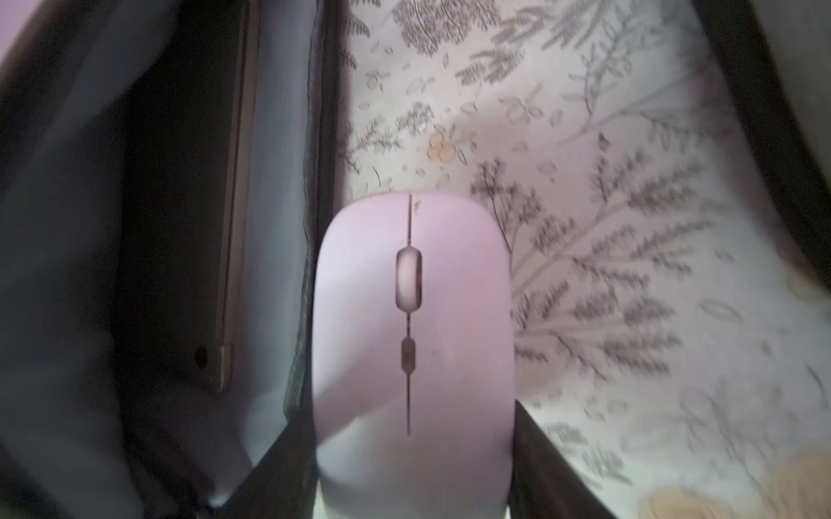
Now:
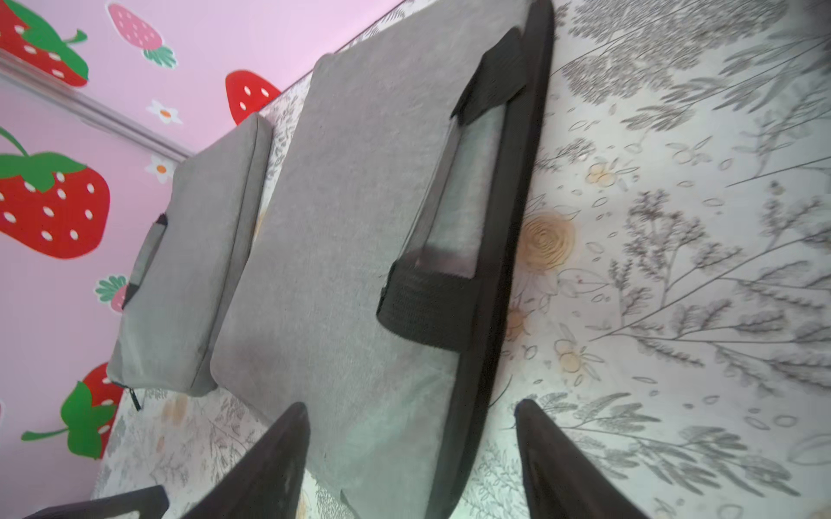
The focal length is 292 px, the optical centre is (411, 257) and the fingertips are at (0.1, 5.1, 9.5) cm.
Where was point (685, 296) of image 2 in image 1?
[526, 282]
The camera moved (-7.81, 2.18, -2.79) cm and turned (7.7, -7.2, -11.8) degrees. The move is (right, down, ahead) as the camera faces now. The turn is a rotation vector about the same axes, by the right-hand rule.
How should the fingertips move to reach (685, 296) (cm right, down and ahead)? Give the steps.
Match in image 1: (526, 282)
Lens distortion: small
Without the rotation = (526, 282) rotated by (-7.7, 7.2, 11.8) degrees = (562, 354)
Disparity in x = 562 − 685 = -123 px
Pixels from centre = 562 − 411 = 151 px
Depth = (focal length × move right − pixels from centre × move ahead) / disparity = (292 × (-7.81) − 151 × (-2.79)) / (-123) = (-2280.52 − (-421.29)) / (-123) = -1859.23 / (-123) = 15.1 cm
Right of the camera ≈ 14.3 cm
Down from the camera ≈ 1.9 cm
Offset = (right, down, depth) − fingertips = (14.3, 1.9, 15.1) − (0.1, 5.1, 9.5) = (14.2, -3.2, 5.6) cm
Between the fingers? no
